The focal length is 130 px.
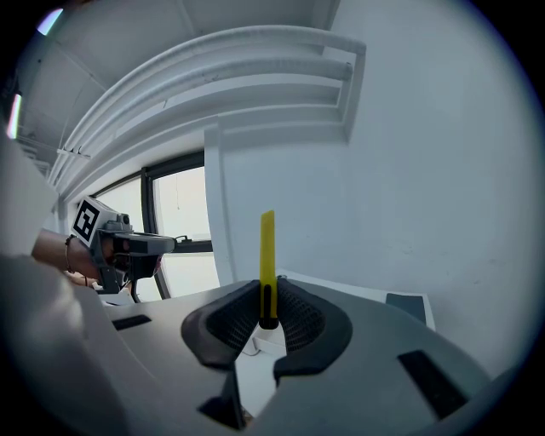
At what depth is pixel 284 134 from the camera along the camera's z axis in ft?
2.67

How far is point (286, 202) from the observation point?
82.8 centimetres

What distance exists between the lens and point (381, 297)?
371 millimetres

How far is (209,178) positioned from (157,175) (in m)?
0.84

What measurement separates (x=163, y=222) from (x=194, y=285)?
75.4 centimetres

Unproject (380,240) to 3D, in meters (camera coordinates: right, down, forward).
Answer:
(0.621, 0.141, 0.606)

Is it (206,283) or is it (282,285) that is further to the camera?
(206,283)

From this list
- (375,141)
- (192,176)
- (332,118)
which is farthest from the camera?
(192,176)

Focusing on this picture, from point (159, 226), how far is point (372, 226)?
6.234ft

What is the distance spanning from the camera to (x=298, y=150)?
0.82 metres

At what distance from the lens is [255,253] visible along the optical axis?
840 millimetres

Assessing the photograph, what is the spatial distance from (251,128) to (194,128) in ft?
1.42

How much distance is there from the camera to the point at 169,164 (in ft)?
3.39

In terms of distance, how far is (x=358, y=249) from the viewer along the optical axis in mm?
831

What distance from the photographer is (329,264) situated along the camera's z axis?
2.746 feet

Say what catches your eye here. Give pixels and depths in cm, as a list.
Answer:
- knife [267,251]: 11.3 cm
- white table [367,293]: 42.5 cm

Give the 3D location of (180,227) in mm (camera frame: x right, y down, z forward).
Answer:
(-915, 117, 1130)
